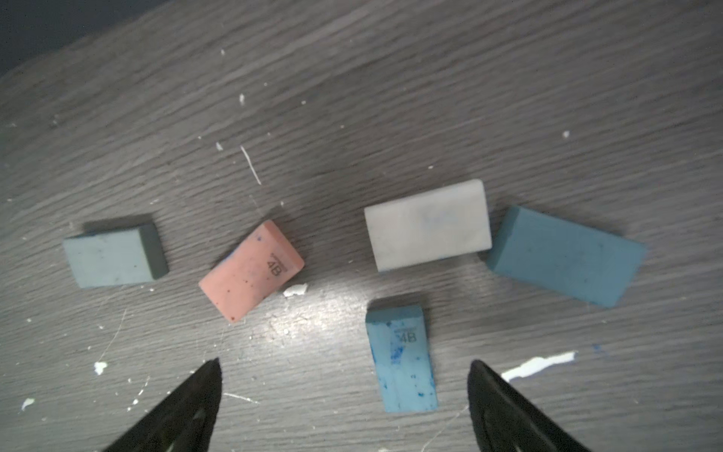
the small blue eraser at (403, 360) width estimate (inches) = 1.0
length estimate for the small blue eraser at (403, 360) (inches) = 1.8
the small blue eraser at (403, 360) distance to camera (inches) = 4.4
